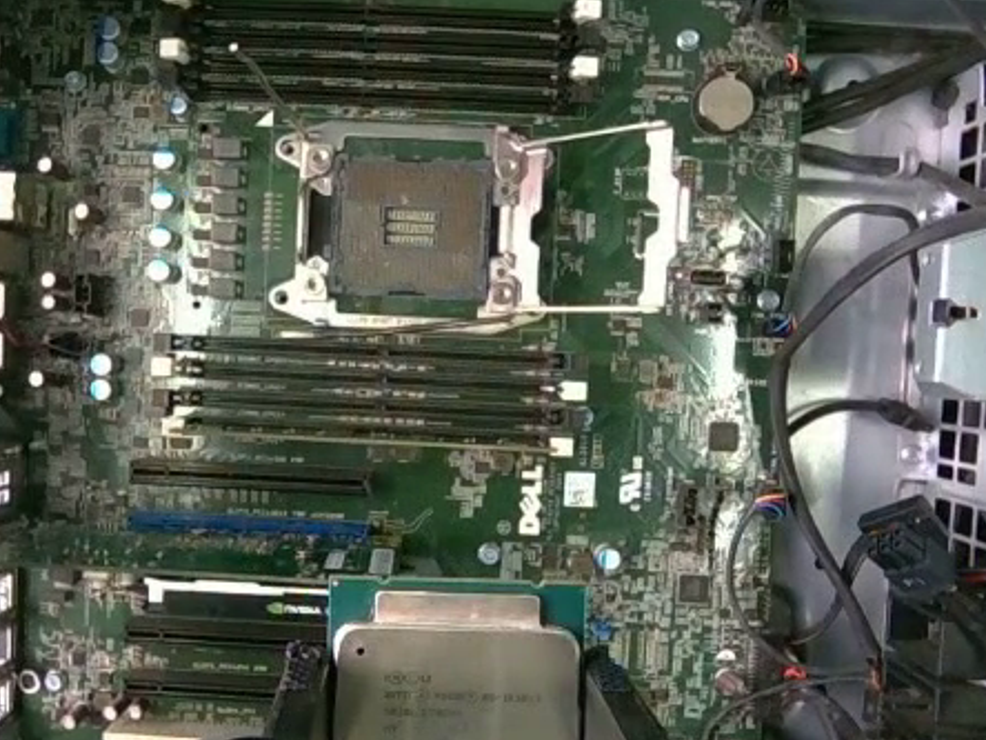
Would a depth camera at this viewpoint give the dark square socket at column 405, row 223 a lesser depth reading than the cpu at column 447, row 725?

No.

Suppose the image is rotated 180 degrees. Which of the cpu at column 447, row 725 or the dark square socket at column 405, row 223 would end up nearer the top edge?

The cpu.

